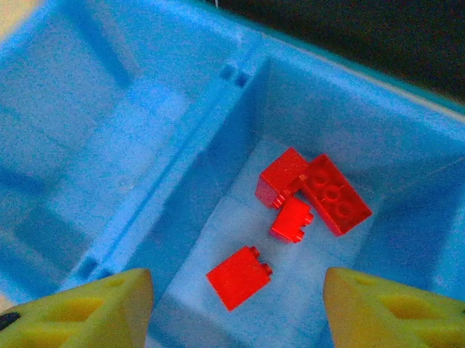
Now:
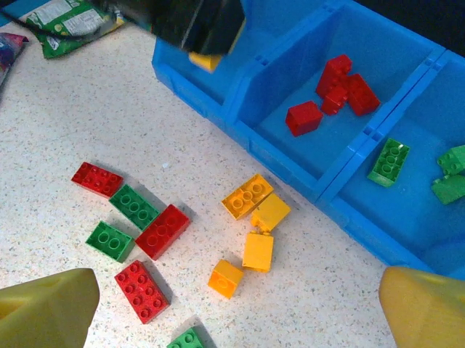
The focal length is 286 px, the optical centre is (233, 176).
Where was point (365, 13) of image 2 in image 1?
[315, 73]
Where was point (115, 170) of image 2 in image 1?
out of view
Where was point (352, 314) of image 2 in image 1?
out of view
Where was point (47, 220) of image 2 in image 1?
out of view
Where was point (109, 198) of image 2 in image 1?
out of view
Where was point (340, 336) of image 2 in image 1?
out of view
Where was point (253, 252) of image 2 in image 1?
out of view
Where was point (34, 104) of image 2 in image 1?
out of view
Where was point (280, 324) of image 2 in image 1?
out of view
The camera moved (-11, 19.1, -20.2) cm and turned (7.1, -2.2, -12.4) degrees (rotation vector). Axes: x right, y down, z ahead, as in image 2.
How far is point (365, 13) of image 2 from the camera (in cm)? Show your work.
In image 1: (315, 73)
Lens distortion: small
Corrected for the turn = (315, 73) rotated by (-7.1, 2.2, 12.4) degrees = (340, 131)
Disparity in y = 131 - 13 = 118 px
Pixels from centre = 131 - 176 = -45 px
Depth = (focal length · move down - pixels from centre · move ahead) / disparity = (286 · 19.1 - (-45) · (-20.2)) / 118 = (5462.6 - 909) / 118 = 4553.6 / 118 = 38.6 cm
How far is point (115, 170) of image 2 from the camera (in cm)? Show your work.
In image 1: out of view, so can't triangulate
Estimated depth ≈ 40.4 cm
